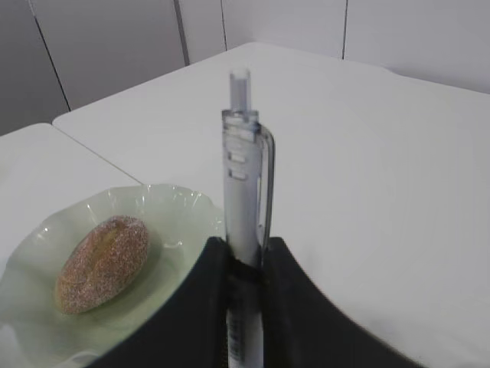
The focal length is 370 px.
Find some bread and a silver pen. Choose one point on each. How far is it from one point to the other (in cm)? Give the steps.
Bread: pixel (108, 260), depth ≈ 34.8 cm
Silver pen: pixel (247, 141), depth ≈ 10.5 cm
Gap in the image plane ≈ 15.7 cm
Depth gap = 34.8 − 10.5 = 24.3 cm
Total distance = √(gap in the image plane² + depth gap²) = √(15.7² + 24.3²) = 28.9 cm
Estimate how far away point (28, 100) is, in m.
0.961
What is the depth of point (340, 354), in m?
0.062
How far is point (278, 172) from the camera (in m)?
0.540
